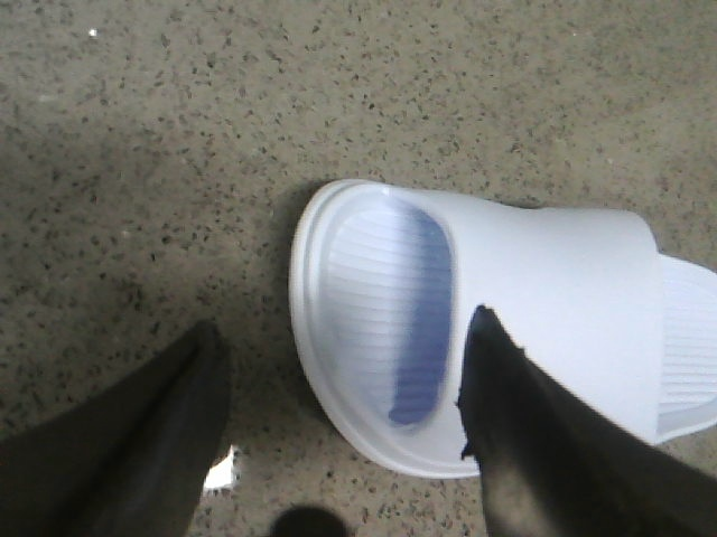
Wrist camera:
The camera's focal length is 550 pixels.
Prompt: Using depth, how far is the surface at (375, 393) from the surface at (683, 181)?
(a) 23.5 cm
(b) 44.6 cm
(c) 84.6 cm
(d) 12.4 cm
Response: a

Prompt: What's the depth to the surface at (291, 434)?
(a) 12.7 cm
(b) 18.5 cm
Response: b

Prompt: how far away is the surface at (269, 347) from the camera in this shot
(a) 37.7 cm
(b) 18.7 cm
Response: b

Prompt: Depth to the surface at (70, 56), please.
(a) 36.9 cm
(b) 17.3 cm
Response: b

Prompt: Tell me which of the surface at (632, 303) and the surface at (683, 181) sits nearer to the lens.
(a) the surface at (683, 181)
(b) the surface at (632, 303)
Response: b

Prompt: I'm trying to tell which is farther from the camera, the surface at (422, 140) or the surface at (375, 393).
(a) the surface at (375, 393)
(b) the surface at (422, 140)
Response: b

